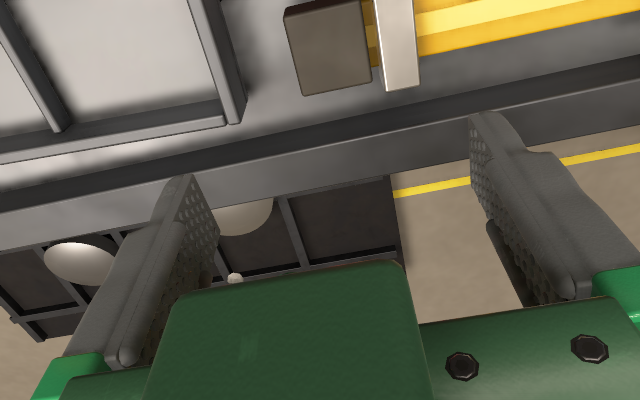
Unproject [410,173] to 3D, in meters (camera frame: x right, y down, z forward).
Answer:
(0.268, -0.079, 1.308)

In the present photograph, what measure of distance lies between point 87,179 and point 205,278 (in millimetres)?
190

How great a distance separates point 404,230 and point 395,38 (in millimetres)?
1250

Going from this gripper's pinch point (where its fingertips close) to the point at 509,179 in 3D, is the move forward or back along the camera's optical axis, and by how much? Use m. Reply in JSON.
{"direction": "back", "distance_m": 0.045}

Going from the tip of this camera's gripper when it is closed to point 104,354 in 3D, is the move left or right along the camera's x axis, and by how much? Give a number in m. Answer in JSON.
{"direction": "left", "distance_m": 0.052}

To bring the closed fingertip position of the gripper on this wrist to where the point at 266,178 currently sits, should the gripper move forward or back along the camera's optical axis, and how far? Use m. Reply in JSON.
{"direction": "forward", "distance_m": 0.108}

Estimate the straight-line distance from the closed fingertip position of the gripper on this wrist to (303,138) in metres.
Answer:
0.112

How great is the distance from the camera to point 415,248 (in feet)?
4.866

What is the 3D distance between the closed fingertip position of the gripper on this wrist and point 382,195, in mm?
1136

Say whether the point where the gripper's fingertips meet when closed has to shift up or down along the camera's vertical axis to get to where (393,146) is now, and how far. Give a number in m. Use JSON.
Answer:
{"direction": "up", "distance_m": 0.023}

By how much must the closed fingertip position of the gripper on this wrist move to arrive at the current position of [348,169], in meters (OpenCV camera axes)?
(0.012, -0.010, 0.105)

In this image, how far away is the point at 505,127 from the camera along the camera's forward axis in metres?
0.132

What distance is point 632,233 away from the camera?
4.763 ft

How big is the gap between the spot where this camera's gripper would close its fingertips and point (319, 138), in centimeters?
10.6

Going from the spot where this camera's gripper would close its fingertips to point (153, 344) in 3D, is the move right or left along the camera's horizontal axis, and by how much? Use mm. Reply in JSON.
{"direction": "left", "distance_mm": 46}

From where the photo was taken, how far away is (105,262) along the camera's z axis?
1326 mm

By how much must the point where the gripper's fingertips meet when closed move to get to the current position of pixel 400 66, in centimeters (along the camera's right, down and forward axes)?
(3.7, -6.2, 7.3)

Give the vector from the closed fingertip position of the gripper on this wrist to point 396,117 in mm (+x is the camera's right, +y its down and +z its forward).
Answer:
(40, -41, 101)

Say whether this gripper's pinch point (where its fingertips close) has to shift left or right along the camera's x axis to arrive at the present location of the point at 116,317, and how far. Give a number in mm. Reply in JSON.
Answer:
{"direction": "left", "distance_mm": 53}

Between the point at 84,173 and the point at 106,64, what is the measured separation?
87mm
